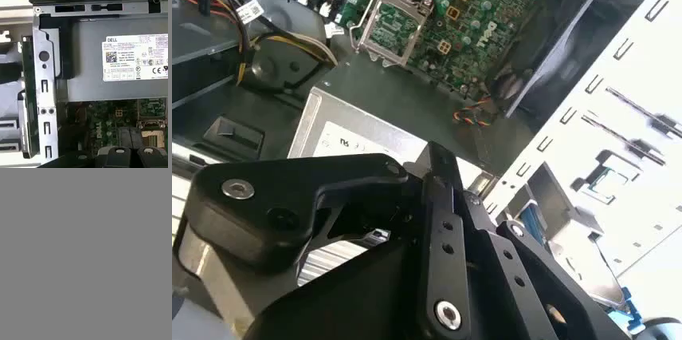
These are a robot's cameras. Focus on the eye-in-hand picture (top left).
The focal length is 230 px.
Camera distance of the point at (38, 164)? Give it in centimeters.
40.4 cm from the camera.
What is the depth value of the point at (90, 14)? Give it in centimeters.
Roughly 20.7 cm.
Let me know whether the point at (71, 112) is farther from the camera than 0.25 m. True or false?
true
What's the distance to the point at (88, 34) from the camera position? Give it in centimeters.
Roughly 21.9 cm.
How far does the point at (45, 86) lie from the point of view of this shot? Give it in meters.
Approximately 0.214 m.
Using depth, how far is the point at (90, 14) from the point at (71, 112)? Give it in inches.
It comes to 6.0 in.
